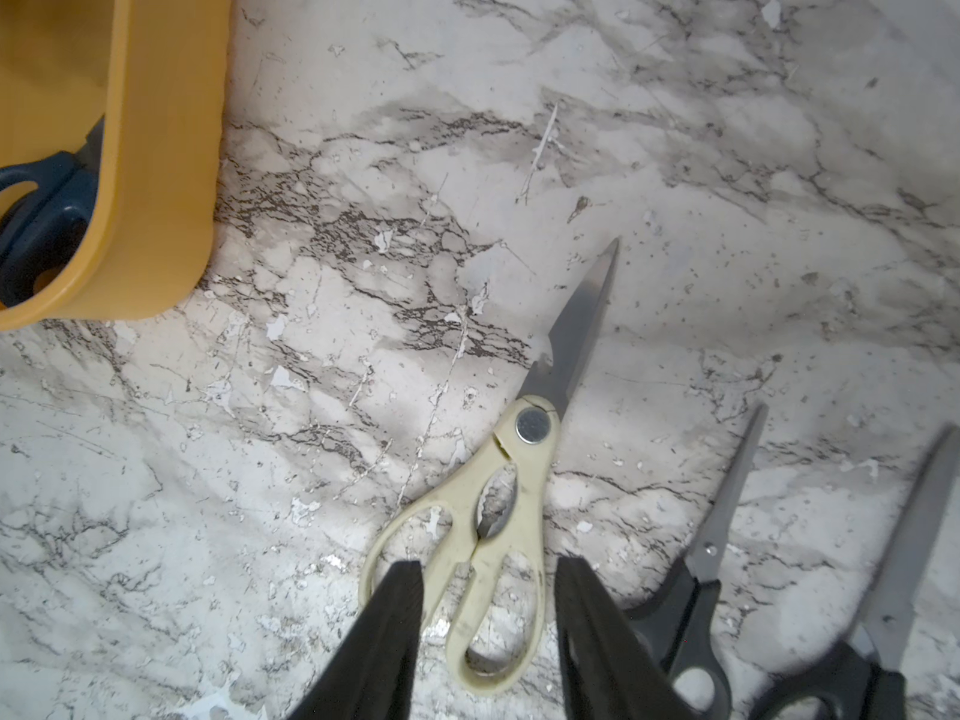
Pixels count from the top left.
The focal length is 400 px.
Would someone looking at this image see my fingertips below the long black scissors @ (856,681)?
No.
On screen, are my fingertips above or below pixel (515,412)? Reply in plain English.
The fingertips appear below pixel (515,412) in the image.
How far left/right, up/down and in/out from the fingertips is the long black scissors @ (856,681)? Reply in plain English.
It needs 15.3 cm to the right, 9.5 cm down and 3.0 cm forward.
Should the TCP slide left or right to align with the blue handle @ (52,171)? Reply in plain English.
Left, that's it.
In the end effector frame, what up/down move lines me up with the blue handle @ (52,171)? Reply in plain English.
7.7 cm up.
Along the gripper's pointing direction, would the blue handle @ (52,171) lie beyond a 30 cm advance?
No.
